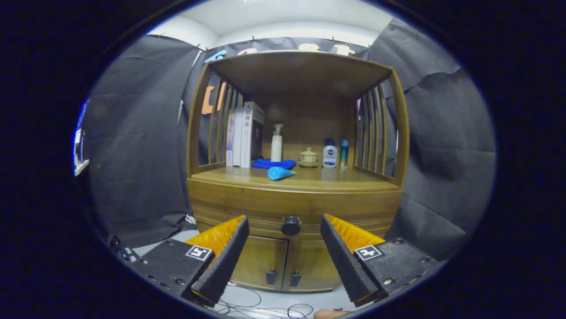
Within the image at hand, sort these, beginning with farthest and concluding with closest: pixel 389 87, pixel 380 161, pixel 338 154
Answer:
1. pixel 389 87
2. pixel 338 154
3. pixel 380 161

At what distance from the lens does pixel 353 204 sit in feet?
0.869

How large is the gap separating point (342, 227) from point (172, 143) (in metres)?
1.213

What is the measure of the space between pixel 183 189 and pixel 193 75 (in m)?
1.180

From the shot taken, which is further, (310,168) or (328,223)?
(310,168)

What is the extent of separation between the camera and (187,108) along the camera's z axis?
34.18 inches

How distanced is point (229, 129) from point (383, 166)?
20.67 inches

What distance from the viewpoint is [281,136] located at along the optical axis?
1.890 ft

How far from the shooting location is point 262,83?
0.462 metres

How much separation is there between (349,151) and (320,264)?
1.718 feet

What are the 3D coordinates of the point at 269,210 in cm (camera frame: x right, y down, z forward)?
(-3.7, 11.5, 27.9)

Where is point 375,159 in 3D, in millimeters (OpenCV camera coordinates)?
(288, -9, 402)

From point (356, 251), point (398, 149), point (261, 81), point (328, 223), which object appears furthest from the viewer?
point (261, 81)

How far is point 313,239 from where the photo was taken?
0.275 m

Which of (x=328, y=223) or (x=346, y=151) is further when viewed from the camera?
(x=346, y=151)

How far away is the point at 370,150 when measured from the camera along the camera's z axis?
43.6cm

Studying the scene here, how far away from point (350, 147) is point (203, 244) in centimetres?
64.0

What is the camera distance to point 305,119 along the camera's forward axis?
1.971 ft

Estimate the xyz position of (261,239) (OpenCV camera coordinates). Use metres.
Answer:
(-0.058, 0.206, 0.282)

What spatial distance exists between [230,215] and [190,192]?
0.127 m

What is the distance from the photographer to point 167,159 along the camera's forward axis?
2.646 feet

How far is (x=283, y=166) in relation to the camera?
0.484m

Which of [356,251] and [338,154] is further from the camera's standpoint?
[338,154]
